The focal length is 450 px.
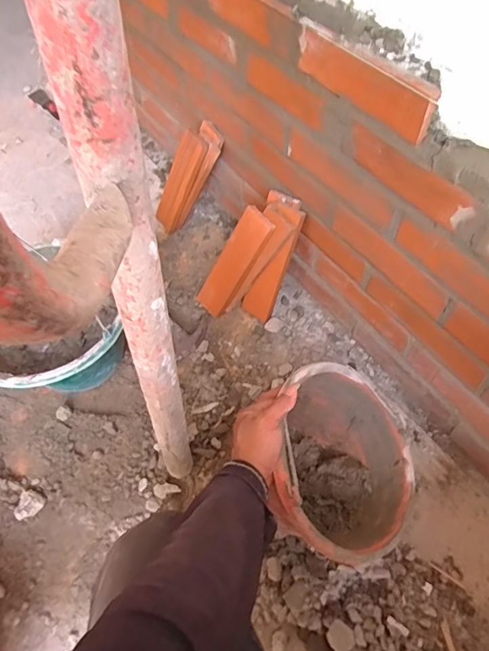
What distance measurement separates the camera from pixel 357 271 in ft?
2.48

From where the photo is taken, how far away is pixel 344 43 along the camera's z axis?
55.3 centimetres

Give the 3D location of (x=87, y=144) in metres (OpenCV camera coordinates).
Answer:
(-0.088, -0.101, 0.252)

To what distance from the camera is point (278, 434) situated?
20.14 inches

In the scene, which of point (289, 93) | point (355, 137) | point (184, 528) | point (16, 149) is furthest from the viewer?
point (16, 149)

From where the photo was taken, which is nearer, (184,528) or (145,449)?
(184,528)

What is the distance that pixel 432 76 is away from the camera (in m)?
0.50

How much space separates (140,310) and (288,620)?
1.665 feet

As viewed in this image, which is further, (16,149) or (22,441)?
(16,149)

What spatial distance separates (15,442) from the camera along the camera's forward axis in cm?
78.1

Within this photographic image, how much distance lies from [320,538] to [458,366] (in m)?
0.33

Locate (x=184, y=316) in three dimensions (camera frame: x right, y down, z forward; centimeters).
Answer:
(-12.1, -1.8, 91.5)

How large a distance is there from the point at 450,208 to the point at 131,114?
1.363 ft

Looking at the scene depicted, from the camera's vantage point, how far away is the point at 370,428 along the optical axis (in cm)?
67.4

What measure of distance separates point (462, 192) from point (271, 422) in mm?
337

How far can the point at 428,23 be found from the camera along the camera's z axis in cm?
49.7

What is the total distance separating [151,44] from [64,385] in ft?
2.45

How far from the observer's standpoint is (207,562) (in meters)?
0.39

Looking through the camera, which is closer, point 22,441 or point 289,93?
point 289,93

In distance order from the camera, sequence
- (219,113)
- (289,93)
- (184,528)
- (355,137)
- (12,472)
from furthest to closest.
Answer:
(219,113)
(12,472)
(289,93)
(355,137)
(184,528)

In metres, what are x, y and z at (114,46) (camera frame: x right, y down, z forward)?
(-0.063, -0.136, 0.220)

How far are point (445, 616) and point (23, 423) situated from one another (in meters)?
0.73

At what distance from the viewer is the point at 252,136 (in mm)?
833
